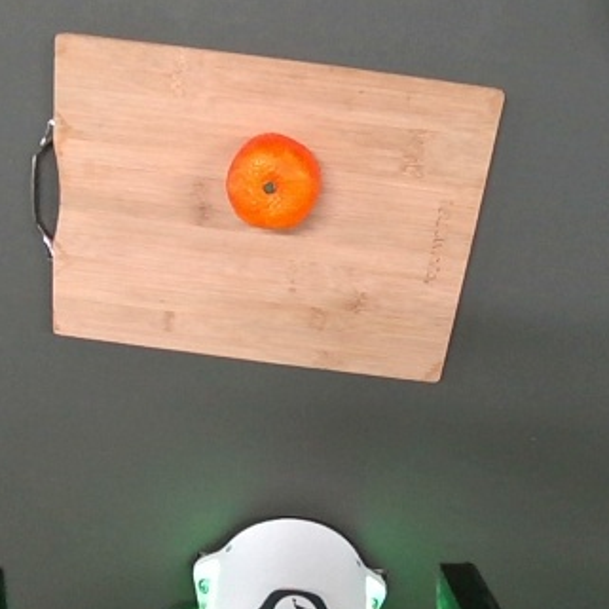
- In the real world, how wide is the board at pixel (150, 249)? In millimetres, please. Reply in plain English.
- The true width of the board at pixel (150, 249) is 326 mm.
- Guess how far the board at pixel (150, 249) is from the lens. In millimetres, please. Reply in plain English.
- Along the camera's viewing axis, the board at pixel (150, 249) is 587 mm out.
